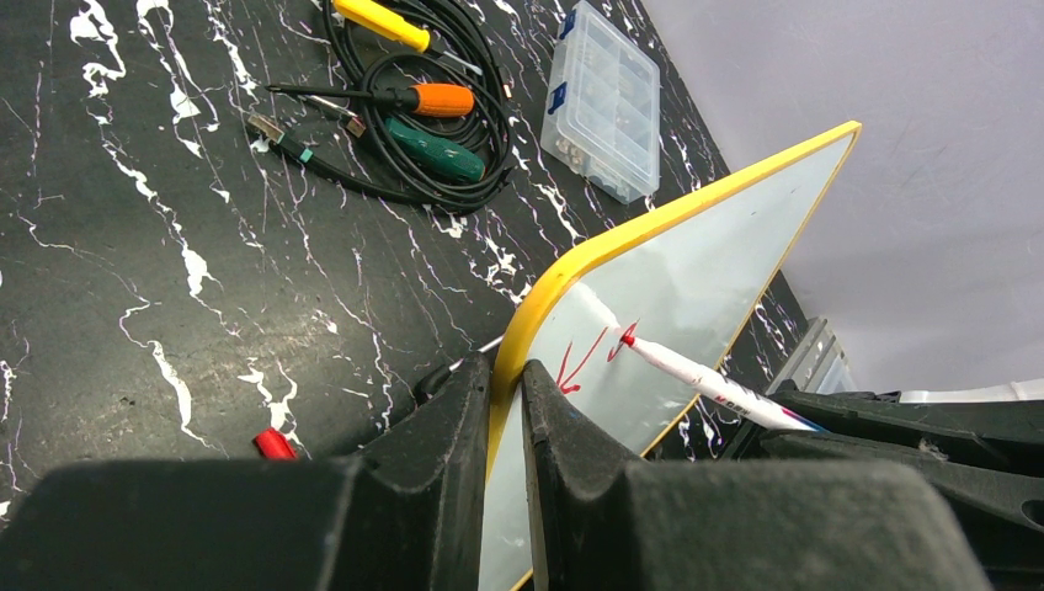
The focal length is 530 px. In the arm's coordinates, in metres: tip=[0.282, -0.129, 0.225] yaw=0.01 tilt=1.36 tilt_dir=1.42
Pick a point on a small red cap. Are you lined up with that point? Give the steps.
Small red cap: pixel (273, 443)
Going straight down, the gripper lands at: (503, 364)
Gap right in the image: about -0.005 m
Gap up in the image: about 0.003 m
Image right, in the arm's axes = (cos(yaw), sin(yaw)) = (cos(0.01), sin(0.01)) = (1.000, 0.010)
Image up, in the arm's axes = (-sin(yaw), cos(yaw)) = (-0.010, 1.000)
Move = gap right * image right + gap up * image up = -0.005 * (1.000, 0.010) + 0.003 * (-0.010, 1.000) = (-0.005, 0.003) m
New position = tip + move = (0.282, -0.129) + (-0.005, 0.003) = (0.277, -0.126) m
Length of the move = sqrt((-0.005)^2 + 0.003^2) = 0.006 m
Lined up (within 0.02 m)? 0.006 < 0.02, so yes
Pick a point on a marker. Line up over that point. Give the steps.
Marker: pixel (707, 381)
Going straight down, the gripper lands at: (503, 364)
Gap right in the image: about 0.091 m
Gap up in the image: about 0.009 m (measured parallel to the ground, though from here the point appears below the landing spot)
Image right, in the arm's axes = (cos(yaw), sin(yaw)) = (cos(0.01), sin(0.01)) = (1.000, 0.010)
Image up, in the arm's axes = (-sin(yaw), cos(yaw)) = (-0.010, 1.000)
Move = gap right * image right + gap up * image up = 0.091 * (1.000, 0.010) + 0.009 * (-0.010, 1.000) = (0.091, 0.010) m
New position = tip + move = (0.282, -0.129) + (0.091, 0.010) = (0.373, -0.119) m
Length of the move = sqrt(0.091^2 + 0.010^2) = 0.092 m
Lined up to begin with (within 0.02 m)? 0.092 >= 0.02, so no
